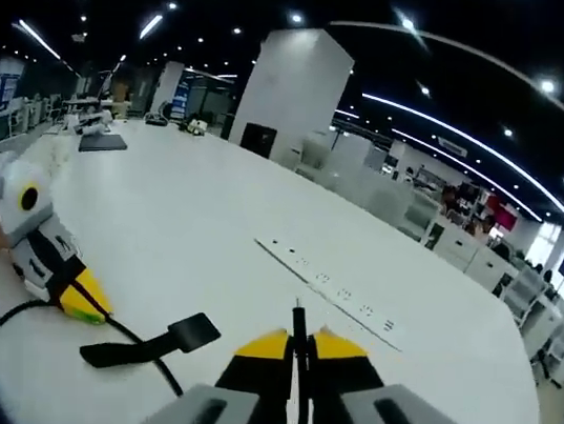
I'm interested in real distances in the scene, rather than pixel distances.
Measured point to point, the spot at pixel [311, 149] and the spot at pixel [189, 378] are 253.7 cm apart.
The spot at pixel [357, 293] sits 32.7 cm from the camera.
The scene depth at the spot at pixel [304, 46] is 245.9 cm.
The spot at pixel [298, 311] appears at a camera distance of 12.6 cm.
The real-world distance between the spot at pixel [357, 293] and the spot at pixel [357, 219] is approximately 41.9 cm.
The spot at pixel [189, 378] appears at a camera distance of 13.5 cm.
